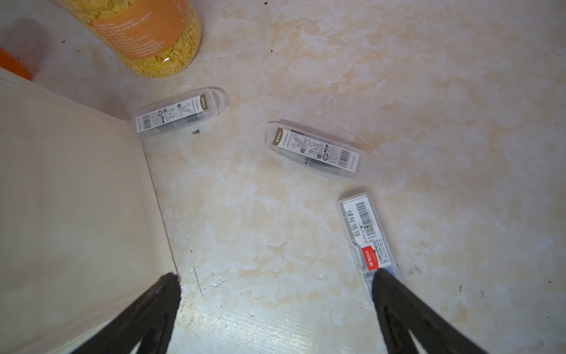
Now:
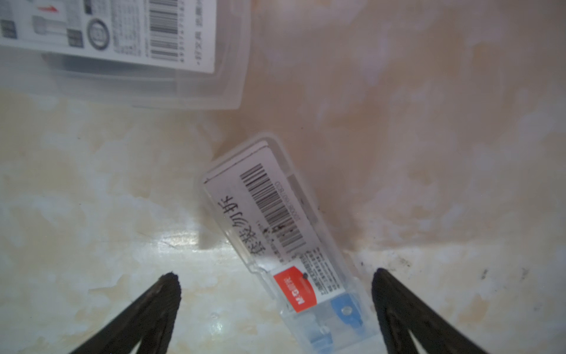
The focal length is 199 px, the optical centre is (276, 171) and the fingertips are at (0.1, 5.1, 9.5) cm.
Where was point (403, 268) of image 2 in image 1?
[417, 273]
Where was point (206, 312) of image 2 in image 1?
[317, 274]
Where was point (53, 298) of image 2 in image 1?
[247, 246]
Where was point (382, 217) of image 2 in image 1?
[406, 242]
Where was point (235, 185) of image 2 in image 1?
[353, 207]
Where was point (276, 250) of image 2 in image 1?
[364, 236]
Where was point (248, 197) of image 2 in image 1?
[357, 212]
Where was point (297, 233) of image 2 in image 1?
[373, 231]
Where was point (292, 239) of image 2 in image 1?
[371, 233]
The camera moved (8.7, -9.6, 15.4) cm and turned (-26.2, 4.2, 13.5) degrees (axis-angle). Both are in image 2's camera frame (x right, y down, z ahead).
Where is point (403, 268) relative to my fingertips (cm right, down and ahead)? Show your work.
Same point in image 1: (417, 273)
Lens distortion: small
With the camera's turn undone = (417, 273) rotated by (26.2, -4.2, -13.5) degrees = (394, 144)
Parallax in y = 144 - 268 = -124 px
Pixels from centre = 144 - 171 = -27 px
Depth = (focal length × move down - pixels from centre × move ahead) / parallax = (199 × (-9.6) - (-27) × 15.4) / (-124) = (-1910.4 - (-415.8)) / (-124) = -1494.6 / (-124) = 12.1 cm
Right of the camera ≈ 7.8 cm
Down from the camera ≈ 5.5 cm
Offset = (right, down, depth) - fingertips = (7.8, 5.5, 12.1) - (0.1, 5.1, 9.5) = (7.7, 0.4, 2.6) cm
Would closing now pinch that exact spot? no
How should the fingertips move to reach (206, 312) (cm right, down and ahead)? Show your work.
Same point in image 1: (317, 274)
Lens distortion: small
With the camera's turn undone = (317, 274) rotated by (26.2, -4.2, -13.5) degrees = (309, 166)
Parallax in y = 166 - 312 = -146 px
Pixels from centre = 166 - 171 = -5 px
Depth = (focal length × move down - pixels from centre × move ahead) / parallax = (199 × (-9.6) - (-5) × 15.4) / (-146) = (-1910.4 - (-77)) / (-146) = -1833.4 / (-146) = 12.6 cm
Right of the camera ≈ -4.4 cm
Down from the camera ≈ 8.4 cm
Offset = (right, down, depth) - fingertips = (-4.4, 8.4, 12.6) - (0.1, 5.1, 9.5) = (-4.5, 3.3, 3.1) cm
Would closing now pinch that exact spot? no
